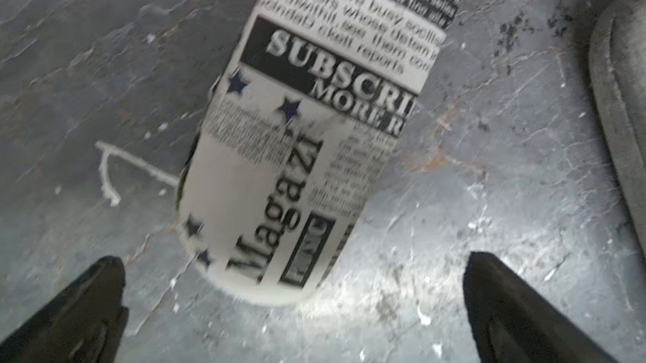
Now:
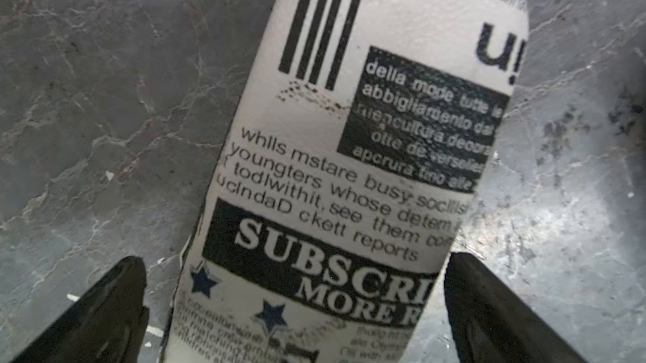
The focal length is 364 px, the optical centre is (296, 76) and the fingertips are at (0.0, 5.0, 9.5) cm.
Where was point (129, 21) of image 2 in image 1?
out of view
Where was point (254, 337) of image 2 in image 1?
[273, 127]
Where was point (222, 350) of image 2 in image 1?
[246, 139]
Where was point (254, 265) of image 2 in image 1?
[280, 68]
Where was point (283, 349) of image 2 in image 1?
[296, 138]
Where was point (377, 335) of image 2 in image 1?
[368, 135]
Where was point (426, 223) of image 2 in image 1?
[410, 44]
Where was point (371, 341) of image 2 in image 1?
[363, 140]
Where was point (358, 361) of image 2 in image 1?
[351, 157]
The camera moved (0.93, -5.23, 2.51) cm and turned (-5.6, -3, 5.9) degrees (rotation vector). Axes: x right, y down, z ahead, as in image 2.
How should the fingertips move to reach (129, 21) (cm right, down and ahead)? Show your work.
In image 1: out of view, so can't triangulate
Estimated depth ≈ 11.1 cm
Right of the camera = (x − centre x) × depth / focal length = (129 − 296) × 11.1 / 364 = -5.1 cm
Down from the camera = (y − centre y) × depth / focal length = (21 − 76) × 11.1 / 364 = -1.7 cm
Offset = (right, down, depth) − fingertips = (-5.1, -1.7, 11.1) − (0.0, 5.0, 9.5) = (-5.1, -6.7, 1.6) cm
Between the fingers? no
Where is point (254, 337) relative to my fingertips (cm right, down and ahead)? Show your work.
In image 1: (273, 127)
Lens distortion: small
With the camera's turn undone = (273, 127) rotated by (5.6, 3, -5.9) degrees = (296, 92)
Parallax in y = 92 − 337 = -245 px
Pixels from centre = 92 − 76 = 16 px
Depth = (focal length × move down − pixels from centre × move ahead) / parallax = (364 × (-5.23) − 16 × 2.51) / (-245) = (-1903.72 − 40.16) / (-245) = -1943.88 / (-245) = 7.9 cm
Right of the camera ≈ -0.9 cm
Down from the camera ≈ 5.3 cm
Offset = (right, down, depth) − fingertips = (-0.9, 5.3, 7.9) − (0.0, 5.0, 9.5) = (-0.9, 0.3, -1.6) cm
Between the fingers? yes
